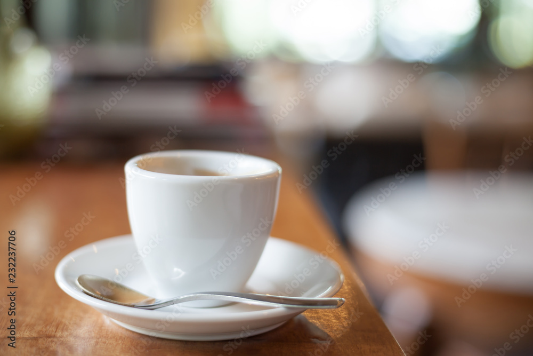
Q1. What's the depth to the white coffee cup? Use m. Return JSON.
A1. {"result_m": 0.292}

Q2. What's the depth to the spoon handle? Use m. Return JSON.
A2. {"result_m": 0.277}

Q3. What's the depth to the coffee cup and saucer at 200,246? Use m. Return JSON.
A3. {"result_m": 0.298}

Q4. What's the depth to the spot at 250,195? Use m. Return JSON.
A4. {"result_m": 0.297}

Q5. What's the depth to the metal spoon? Use m. Return JSON.
A5. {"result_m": 0.295}

Q6. What's the depth to the spot at 170,248? Use m. Return JSON.
A6. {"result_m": 0.300}

